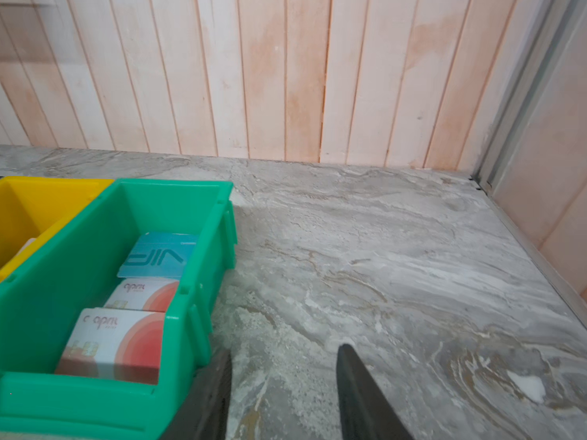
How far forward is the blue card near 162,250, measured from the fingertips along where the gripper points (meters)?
0.155m ahead.
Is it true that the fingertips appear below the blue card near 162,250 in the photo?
Yes.
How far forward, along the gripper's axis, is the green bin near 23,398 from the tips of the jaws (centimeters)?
2.8cm in the pointing direction.
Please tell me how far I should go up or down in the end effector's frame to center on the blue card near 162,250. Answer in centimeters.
It's 6.3cm down in the gripper's frame.
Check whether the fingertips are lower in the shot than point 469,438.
No.
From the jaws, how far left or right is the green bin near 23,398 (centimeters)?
Should be 14.5cm to the left.
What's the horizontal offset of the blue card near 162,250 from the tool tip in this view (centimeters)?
Estimate: 11.5cm to the left.
